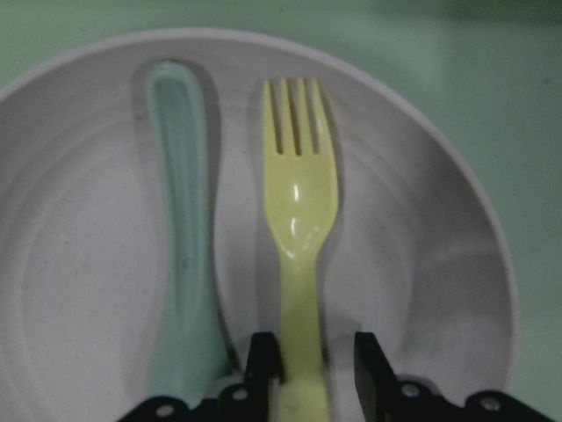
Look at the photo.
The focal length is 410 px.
From where this photo was taken, how far away is the plate @ (429, 290) (centimetres)? -> Seen from the camera, the plate @ (429, 290) lies at a depth of 14.7cm.
closest to cam between the point at (525, 388) and the fork @ (299, 212)? -> Of the point at (525, 388) and the fork @ (299, 212), the camera is closer to the fork @ (299, 212).
What distance is the point at (241, 101) from the camera at (centimetres)? -> In this image, the depth of the point at (241, 101) is roughly 13.3cm.
What depth does the camera see the grey-green spoon @ (181, 221) at (centimetres)? -> The depth of the grey-green spoon @ (181, 221) is 13.9cm.
In this image, is the point at (20, 259) over 20cm away from the camera? -> no
